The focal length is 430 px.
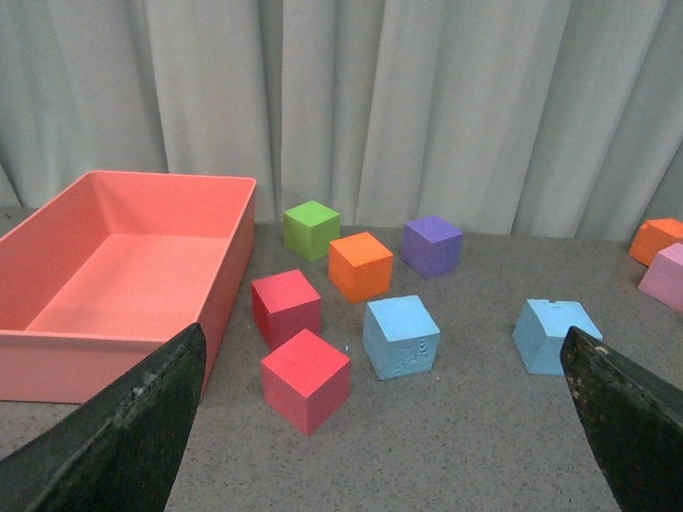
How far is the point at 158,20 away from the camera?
1.837 ft

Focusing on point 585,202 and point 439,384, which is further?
point 585,202

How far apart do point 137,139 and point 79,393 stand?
0.41 meters

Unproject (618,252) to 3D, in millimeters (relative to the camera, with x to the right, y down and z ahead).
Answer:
(463, -17, 704)

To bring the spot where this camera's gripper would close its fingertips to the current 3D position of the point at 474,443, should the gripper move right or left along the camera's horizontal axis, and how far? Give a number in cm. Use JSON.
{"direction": "right", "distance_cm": 11.5}

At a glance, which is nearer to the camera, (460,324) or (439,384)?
(439,384)

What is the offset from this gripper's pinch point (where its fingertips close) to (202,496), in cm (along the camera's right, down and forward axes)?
(-12.0, 16.6, 23.7)

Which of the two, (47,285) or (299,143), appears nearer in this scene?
(47,285)

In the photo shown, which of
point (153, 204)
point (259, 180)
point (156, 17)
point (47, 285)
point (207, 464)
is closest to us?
point (207, 464)

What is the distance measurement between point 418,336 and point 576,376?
1.095 feet

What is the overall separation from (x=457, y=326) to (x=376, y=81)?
348 mm

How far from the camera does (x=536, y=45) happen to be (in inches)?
21.82

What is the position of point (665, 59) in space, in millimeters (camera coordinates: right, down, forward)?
(455, -285, 592)

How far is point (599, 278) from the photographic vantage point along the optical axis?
634mm

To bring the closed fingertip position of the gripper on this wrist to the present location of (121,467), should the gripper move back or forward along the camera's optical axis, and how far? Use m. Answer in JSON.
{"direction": "back", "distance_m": 0.034}

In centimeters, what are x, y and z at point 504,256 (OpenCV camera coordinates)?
(25.8, -0.9, 67.0)

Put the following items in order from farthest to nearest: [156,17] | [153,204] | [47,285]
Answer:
[153,204] > [156,17] > [47,285]

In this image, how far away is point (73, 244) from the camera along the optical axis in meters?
0.56

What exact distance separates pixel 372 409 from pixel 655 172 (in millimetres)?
597

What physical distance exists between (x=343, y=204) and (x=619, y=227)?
18.82 inches

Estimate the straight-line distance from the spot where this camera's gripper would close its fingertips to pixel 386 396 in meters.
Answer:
0.35

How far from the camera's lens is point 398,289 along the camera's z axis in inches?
22.94

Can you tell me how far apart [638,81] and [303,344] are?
1.987ft

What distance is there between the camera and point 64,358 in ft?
1.17

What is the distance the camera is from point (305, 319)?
468mm

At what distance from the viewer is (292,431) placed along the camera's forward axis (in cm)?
39.1

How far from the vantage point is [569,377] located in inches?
3.80
